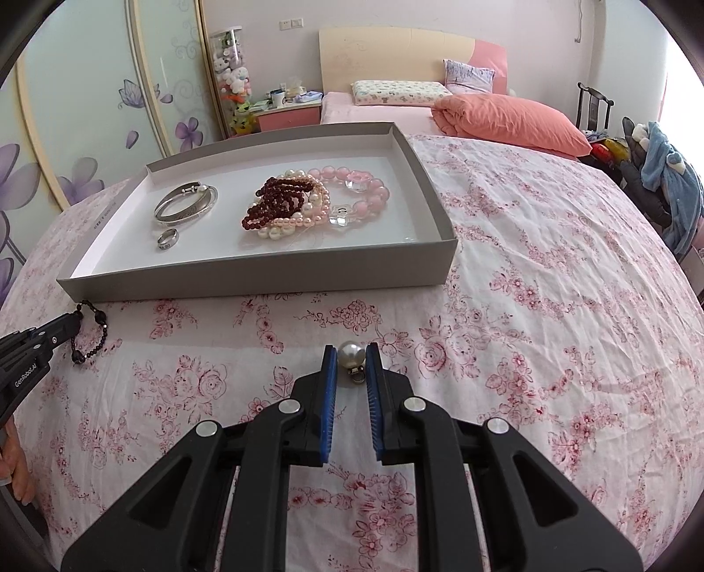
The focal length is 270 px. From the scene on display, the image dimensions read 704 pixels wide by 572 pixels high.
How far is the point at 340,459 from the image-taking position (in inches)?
3.85

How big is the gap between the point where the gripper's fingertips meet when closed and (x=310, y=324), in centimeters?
3.1

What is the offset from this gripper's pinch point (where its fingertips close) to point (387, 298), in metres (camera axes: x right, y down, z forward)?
(0.019, -0.029, 0.021)

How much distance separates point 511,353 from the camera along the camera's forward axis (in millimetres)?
123

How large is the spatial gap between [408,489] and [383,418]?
0.160 ft

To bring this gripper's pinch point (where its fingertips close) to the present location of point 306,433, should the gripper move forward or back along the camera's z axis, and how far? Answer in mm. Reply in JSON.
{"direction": "back", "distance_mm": 60}

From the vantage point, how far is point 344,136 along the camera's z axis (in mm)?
267

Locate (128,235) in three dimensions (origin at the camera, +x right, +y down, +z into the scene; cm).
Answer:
(-23.8, -5.4, 21.3)

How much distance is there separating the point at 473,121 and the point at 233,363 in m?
1.10

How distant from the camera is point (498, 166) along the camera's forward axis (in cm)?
26.1

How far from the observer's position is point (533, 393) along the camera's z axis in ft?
0.35

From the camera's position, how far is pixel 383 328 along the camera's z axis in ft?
0.46

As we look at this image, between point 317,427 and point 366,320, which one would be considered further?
point 366,320

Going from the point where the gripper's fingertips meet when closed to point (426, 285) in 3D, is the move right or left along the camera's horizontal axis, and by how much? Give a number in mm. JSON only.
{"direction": "right", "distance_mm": 42}

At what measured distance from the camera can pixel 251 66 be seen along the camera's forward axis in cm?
146.1

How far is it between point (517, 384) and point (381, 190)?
0.531 feet

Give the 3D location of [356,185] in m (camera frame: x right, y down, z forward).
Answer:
(0.004, -0.082, 0.214)

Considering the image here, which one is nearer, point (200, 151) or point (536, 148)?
point (200, 151)

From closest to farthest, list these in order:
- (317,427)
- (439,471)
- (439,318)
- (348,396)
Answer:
1. (439,471)
2. (317,427)
3. (348,396)
4. (439,318)

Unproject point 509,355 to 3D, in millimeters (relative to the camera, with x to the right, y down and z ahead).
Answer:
(83, 37, 122)

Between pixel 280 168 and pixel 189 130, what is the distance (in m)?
1.75

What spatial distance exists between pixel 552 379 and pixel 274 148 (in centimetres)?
32.5

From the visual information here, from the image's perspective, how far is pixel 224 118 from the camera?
1.75 m

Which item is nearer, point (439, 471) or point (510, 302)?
point (439, 471)

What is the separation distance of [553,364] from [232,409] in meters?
0.17

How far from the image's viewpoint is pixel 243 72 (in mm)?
1400

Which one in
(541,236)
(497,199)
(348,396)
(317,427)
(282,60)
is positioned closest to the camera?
(317,427)
